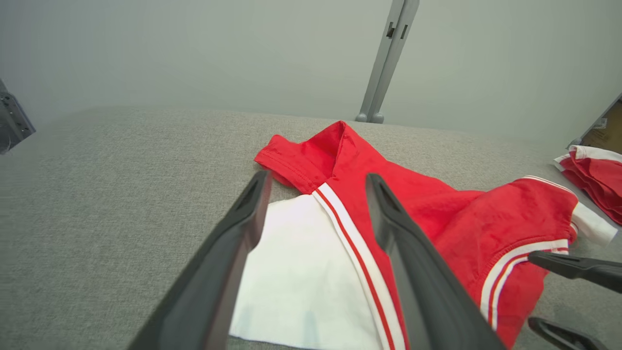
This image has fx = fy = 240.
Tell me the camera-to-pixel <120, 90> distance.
57.0 centimeters.
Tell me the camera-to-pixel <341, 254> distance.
21.0 centimeters.
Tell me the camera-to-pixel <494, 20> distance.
58.1 centimeters.
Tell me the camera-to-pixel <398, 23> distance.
56.8 centimeters.
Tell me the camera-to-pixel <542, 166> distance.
38.8 centimeters.
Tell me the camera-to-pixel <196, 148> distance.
29.0 centimeters.
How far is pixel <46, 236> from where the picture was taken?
18.4 centimeters.
